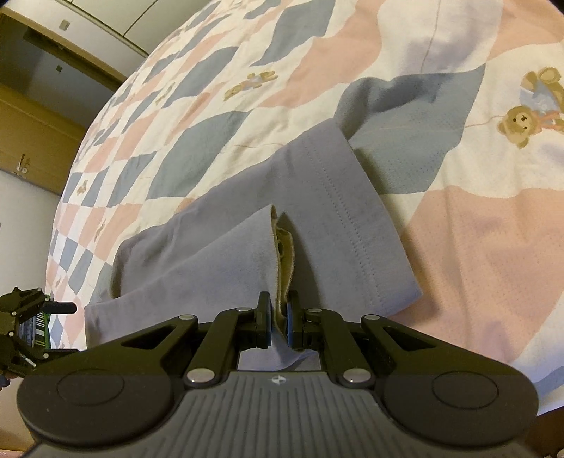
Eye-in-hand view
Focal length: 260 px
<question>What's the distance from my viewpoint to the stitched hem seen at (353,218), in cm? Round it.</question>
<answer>Roughly 15 cm.</answer>
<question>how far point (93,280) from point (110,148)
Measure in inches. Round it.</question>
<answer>I get 19 in.</answer>
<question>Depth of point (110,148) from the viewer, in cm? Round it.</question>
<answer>Looks like 67 cm.</answer>
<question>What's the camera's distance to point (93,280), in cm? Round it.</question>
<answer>Looks like 43 cm.</answer>
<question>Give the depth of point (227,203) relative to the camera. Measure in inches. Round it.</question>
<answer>It's about 9 in away.</answer>
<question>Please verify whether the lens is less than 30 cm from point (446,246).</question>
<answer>Yes</answer>
